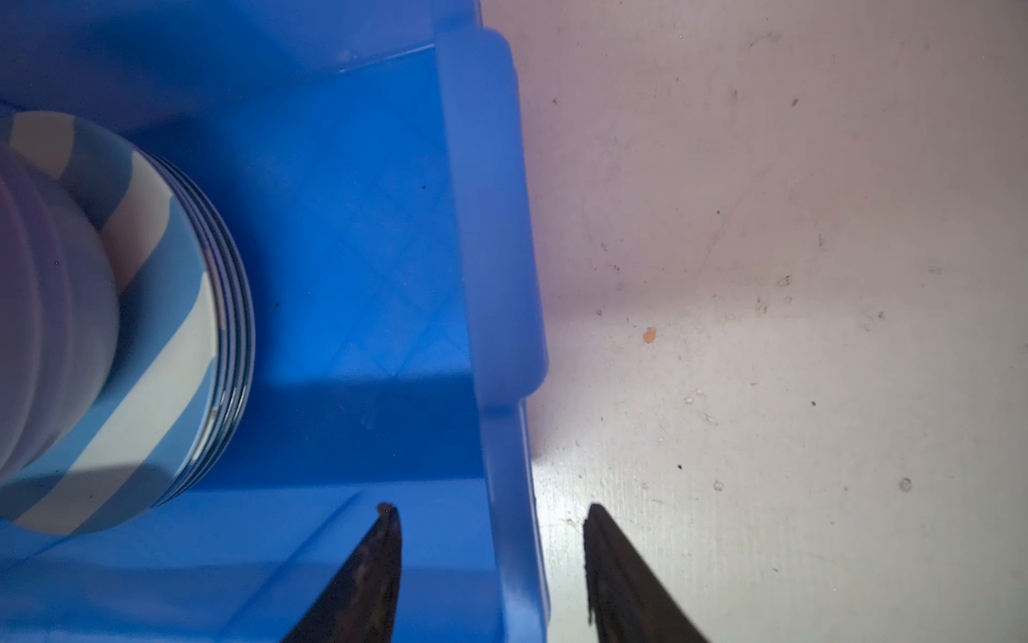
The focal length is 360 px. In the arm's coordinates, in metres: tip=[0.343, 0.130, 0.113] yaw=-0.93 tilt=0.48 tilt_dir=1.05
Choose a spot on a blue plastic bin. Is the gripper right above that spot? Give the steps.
Blue plastic bin: pixel (337, 117)
Where the gripper would land: (492, 517)
Error right in the picture ~ -0.105 m
Error up in the picture ~ 0.153 m
Picture right, in the arm's axes = (cos(yaw), sin(yaw)) = (cos(-0.93), sin(-0.93)) = (0.598, -0.802)
Picture up, in the arm's axes = (-sin(yaw), cos(yaw)) = (0.802, 0.598)
Move = error right * picture right + error up * picture up = -0.105 * (0.598, -0.802) + 0.153 * (0.802, 0.598) = (0.060, 0.176) m
Target = tip + move = (0.343, 0.130) + (0.060, 0.176) = (0.403, 0.306) m
Distance to move = sqrt(0.060**2 + 0.176**2) = 0.186 m
Lined up (within 0.02 m)? 0.186 >= 0.02, so no
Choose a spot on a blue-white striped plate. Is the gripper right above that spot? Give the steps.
Blue-white striped plate: pixel (115, 463)
Where the gripper would land: (492, 517)
Error right in the picture ~ -0.211 m
Error up in the picture ~ -0.021 m, ignoring height (the point only appears above the landing spot because of the viewpoint)
Picture right, in the arm's axes = (cos(yaw), sin(yaw)) = (cos(-0.93), sin(-0.93)) = (0.598, -0.802)
Picture up, in the arm's axes = (-sin(yaw), cos(yaw)) = (0.802, 0.598)
Move = error right * picture right + error up * picture up = -0.211 * (0.598, -0.802) + (-0.021) * (0.802, 0.598) = (-0.143, 0.157) m
Target = tip + move = (0.343, 0.130) + (-0.143, 0.157) = (0.200, 0.287) m
Distance to move = sqrt((-0.143)**2 + 0.157**2) = 0.212 m
Lined up (within 0.02 m)? 0.212 >= 0.02, so no
